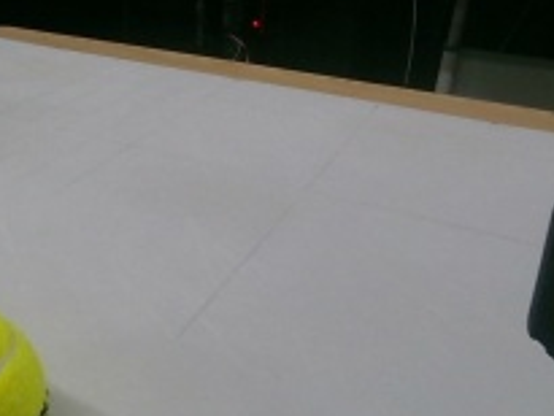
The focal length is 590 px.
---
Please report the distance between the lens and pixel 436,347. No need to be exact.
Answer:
Approximately 24 centimeters
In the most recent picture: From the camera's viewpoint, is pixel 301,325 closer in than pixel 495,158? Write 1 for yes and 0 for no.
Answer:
1
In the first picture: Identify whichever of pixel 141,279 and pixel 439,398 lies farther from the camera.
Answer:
Pixel 141,279
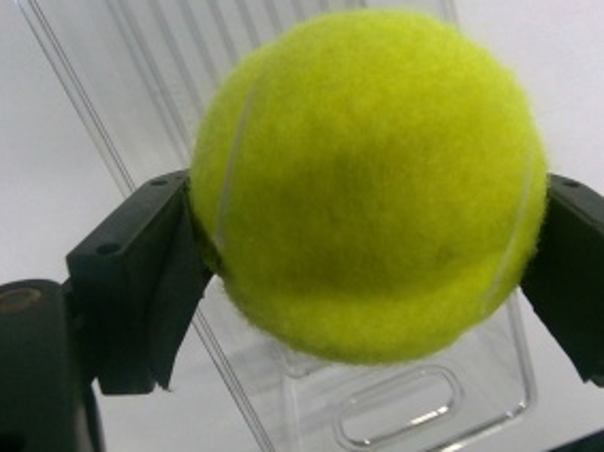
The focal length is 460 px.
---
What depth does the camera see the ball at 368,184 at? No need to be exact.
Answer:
Approximately 8 centimeters
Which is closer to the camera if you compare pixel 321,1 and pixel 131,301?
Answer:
Pixel 131,301
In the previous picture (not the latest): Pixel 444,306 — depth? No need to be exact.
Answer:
Approximately 26 centimeters
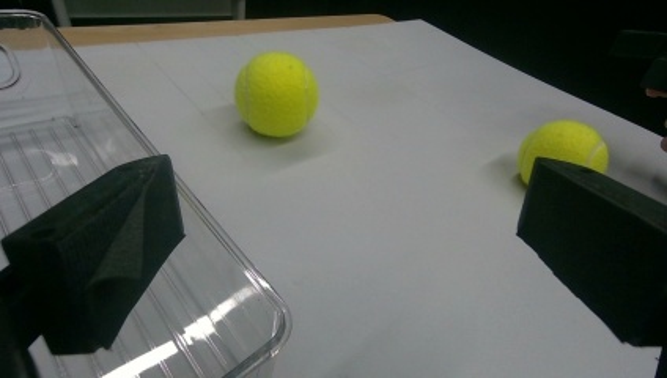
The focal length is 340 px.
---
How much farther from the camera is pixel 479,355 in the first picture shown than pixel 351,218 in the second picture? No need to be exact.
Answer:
15 centimeters
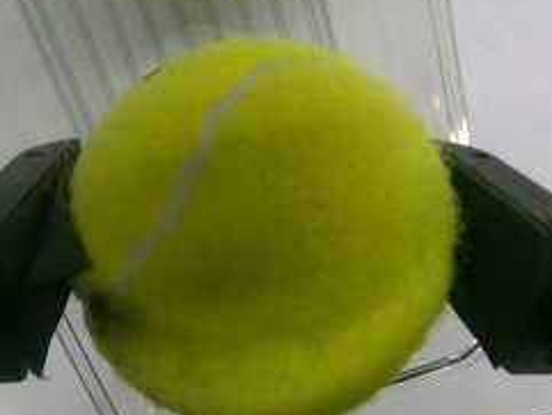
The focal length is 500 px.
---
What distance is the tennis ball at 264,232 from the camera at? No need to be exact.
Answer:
Approximately 7 centimeters
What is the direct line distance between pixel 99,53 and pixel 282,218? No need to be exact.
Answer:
Approximately 11 centimeters
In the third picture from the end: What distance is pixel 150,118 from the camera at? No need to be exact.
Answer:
Approximately 18 centimeters
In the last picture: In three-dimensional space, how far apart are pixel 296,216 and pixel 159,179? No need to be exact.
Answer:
Approximately 2 centimeters
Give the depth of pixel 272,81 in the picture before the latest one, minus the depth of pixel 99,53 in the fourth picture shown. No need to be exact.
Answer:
21 centimeters
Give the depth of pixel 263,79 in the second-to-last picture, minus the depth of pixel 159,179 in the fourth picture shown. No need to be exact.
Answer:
29 centimeters
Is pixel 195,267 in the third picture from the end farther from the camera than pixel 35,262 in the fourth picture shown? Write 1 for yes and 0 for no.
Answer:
1
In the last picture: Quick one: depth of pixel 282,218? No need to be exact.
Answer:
Approximately 8 centimeters
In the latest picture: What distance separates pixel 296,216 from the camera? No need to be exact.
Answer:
Approximately 8 centimeters
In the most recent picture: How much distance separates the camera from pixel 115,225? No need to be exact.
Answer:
Approximately 8 centimeters
